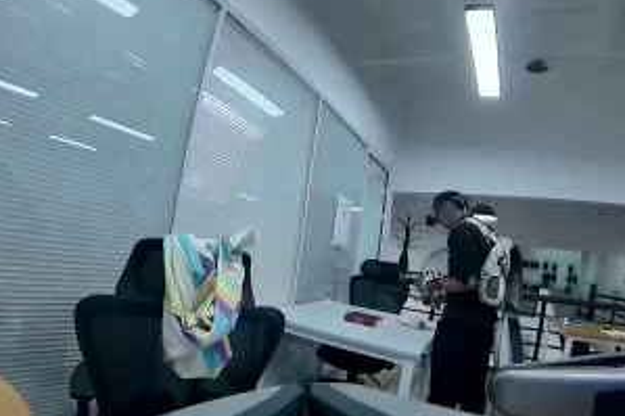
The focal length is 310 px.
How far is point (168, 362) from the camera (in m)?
0.603
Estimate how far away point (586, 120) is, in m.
2.655
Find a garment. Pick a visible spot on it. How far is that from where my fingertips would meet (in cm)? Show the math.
Where the fingertips would meet: pixel (321, 378), depth ≈ 11.0 cm
Garment: pixel (195, 295), depth ≈ 60.7 cm
Forward = object depth - fingertip depth = 60.7 - 11.0 = 49.7 cm
Right of the fingertips ≈ -21.6 cm
Down from the fingertips ≈ 7.2 cm
Straight-line distance = √(forward² + right² + down²) = √(49.7² + (-21.6)² + 7.2²) = 54.7 cm
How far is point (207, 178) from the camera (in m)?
1.454
